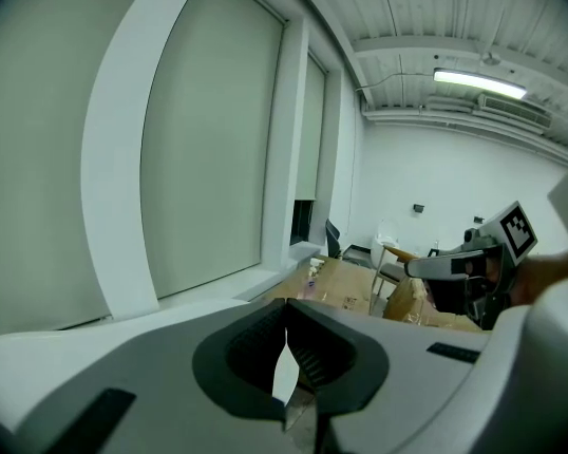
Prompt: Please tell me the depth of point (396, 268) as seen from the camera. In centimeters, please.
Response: 145.6 cm

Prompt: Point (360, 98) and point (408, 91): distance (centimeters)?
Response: 88.0 cm

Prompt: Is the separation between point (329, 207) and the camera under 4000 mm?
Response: Yes

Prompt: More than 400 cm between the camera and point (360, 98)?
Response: No

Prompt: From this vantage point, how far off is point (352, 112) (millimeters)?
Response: 1939 mm

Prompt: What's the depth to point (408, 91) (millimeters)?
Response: 1795 mm

